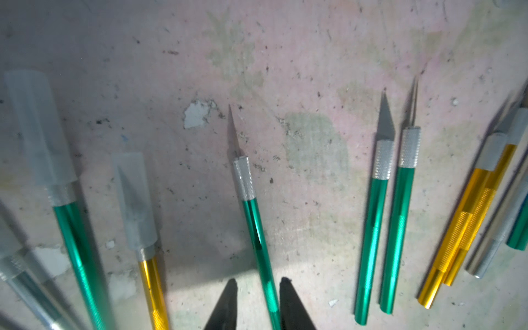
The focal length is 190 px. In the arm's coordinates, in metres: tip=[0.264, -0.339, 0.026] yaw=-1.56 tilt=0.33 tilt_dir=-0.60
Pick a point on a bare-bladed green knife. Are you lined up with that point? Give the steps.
Bare-bladed green knife: pixel (251, 217)
Where the gripper would land: (255, 268)
Error right in the picture ≈ -0.003 m
Error up in the picture ≈ 0.029 m
Picture right, in the arm's axes = (cos(yaw), sin(yaw)) = (cos(-1.56), sin(-1.56)) = (0.011, -1.000)
Picture up, in the arm's axes = (-sin(yaw), cos(yaw)) = (1.000, 0.011)
Move = error right * picture right + error up * picture up = -0.003 * (0.011, -1.000) + 0.029 * (1.000, 0.011) = (0.029, 0.003) m
New position = tip + move = (0.264, -0.339) + (0.029, 0.003) = (0.293, -0.336) m
Distance to move = sqrt(0.029^2 + 0.003^2) = 0.029 m
Lined up (within 0.02 m)? 0.029 >= 0.02, so no
